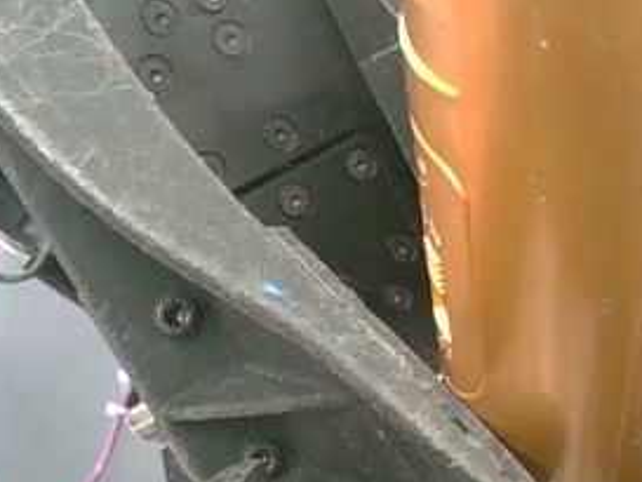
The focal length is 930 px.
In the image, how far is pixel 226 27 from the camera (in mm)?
171

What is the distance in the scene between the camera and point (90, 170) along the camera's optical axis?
0.457 feet

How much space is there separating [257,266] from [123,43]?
0.057 m

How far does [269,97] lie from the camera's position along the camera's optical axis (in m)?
0.173

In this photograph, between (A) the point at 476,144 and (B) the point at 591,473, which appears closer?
(A) the point at 476,144

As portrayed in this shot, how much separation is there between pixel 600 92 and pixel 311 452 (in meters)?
0.095

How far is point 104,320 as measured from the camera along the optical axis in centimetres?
15.7

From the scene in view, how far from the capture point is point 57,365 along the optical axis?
2.666 feet

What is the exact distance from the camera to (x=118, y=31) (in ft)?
0.543

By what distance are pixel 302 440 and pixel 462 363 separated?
5.4cm

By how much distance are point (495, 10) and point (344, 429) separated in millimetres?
76

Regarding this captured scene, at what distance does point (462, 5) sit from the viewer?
0.244ft

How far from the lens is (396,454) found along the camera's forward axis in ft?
0.398

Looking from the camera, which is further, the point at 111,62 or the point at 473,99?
the point at 111,62

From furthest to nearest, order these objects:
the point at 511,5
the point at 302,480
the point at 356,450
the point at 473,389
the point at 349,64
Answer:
the point at 349,64 > the point at 302,480 > the point at 356,450 > the point at 473,389 > the point at 511,5

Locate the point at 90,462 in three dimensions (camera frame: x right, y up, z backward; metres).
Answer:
(-0.179, -0.173, -0.739)

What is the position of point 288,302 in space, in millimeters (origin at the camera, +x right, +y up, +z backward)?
(-4, -8, -125)

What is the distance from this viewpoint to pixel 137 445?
0.725 m

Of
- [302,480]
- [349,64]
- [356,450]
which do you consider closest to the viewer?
[356,450]

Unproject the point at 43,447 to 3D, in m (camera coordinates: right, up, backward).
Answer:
(-0.222, -0.168, -0.771)

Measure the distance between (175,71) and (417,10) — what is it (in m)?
0.094

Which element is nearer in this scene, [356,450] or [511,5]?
[511,5]

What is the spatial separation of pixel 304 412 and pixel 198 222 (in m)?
0.035
